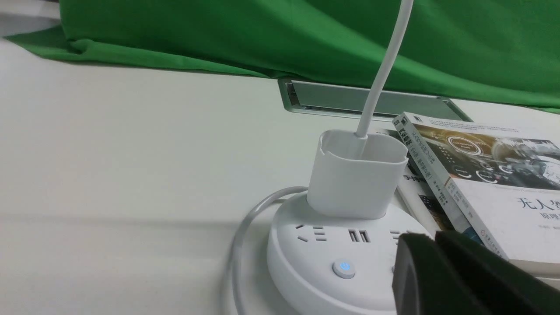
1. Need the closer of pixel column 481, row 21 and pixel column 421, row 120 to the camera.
Pixel column 421, row 120.
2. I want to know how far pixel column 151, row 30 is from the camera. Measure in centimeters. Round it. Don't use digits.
Fifty-five centimetres.
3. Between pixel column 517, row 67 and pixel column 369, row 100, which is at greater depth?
Pixel column 517, row 67.
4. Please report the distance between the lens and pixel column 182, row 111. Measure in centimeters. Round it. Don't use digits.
Forty-seven centimetres.
